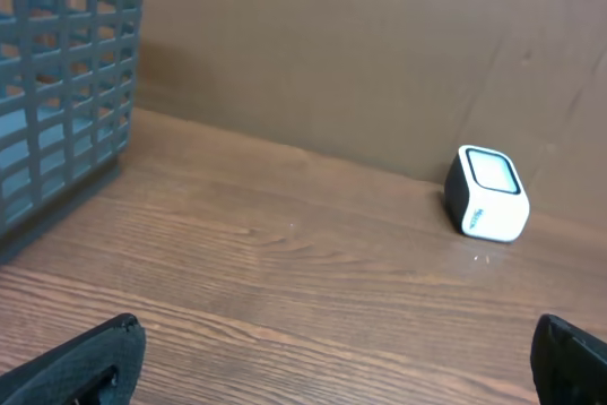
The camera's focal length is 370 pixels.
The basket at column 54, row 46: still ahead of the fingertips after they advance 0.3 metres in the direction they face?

no

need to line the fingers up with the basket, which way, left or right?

left

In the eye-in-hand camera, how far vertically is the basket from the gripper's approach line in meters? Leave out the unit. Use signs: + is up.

0.059

